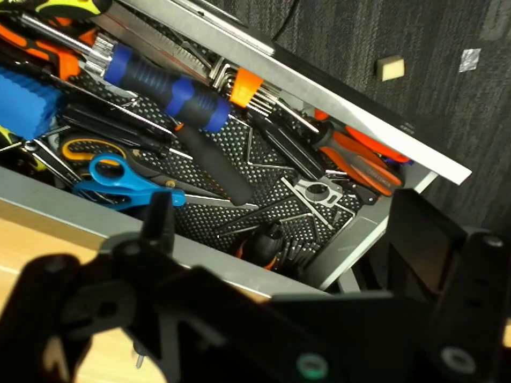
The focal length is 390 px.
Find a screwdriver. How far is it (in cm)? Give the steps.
Pixel: (191, 102)
Edges: (114, 85), (133, 51)
Span in the image = √((133 − 114)² + (85 − 51)²) = 39 px
Physical span ≈ 3.2 cm
Distance = focal length × physical span / span in the image = 390 × 3.2 / 39 = 32.0 cm
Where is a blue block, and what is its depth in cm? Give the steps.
Pixel: (16, 102)
Edges: (1, 124), (22, 75)
Span in the image = √((22 − 1)² + (124 − 75)²) = 53 px
Physical span ≈ 4.9 cm
Distance = focal length × physical span / span in the image = 390 × 4.9 / 53 = 36.1 cm
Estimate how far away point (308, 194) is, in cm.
43.8
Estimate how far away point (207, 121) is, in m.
0.357
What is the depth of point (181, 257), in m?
0.371
